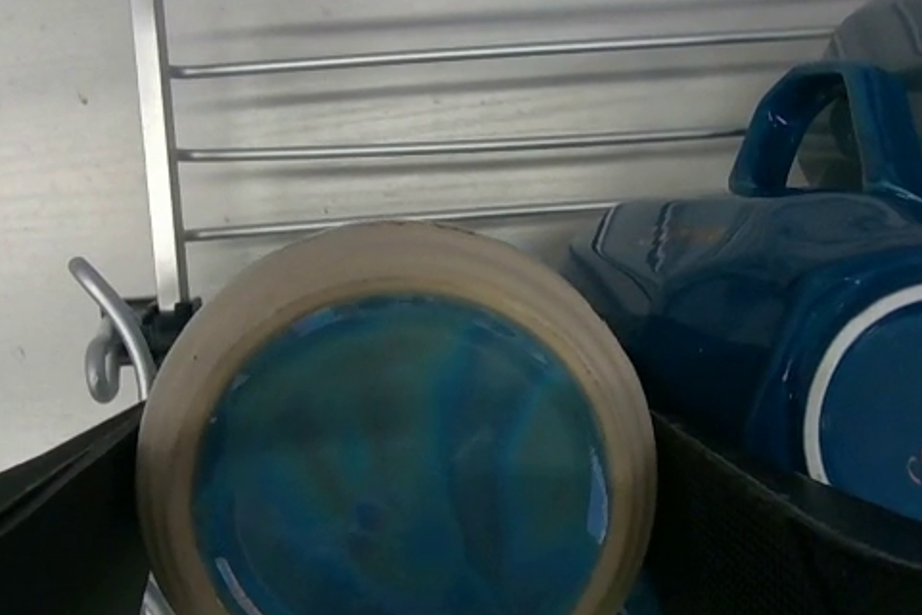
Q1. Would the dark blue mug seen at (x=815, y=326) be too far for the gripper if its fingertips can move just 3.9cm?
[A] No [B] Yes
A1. [B] Yes

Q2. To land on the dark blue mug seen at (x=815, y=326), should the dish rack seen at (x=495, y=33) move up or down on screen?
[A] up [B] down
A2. [B] down

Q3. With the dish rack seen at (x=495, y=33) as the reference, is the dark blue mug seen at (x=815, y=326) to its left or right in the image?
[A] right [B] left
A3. [A] right

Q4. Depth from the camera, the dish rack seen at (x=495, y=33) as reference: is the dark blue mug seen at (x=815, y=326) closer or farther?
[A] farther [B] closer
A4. [B] closer

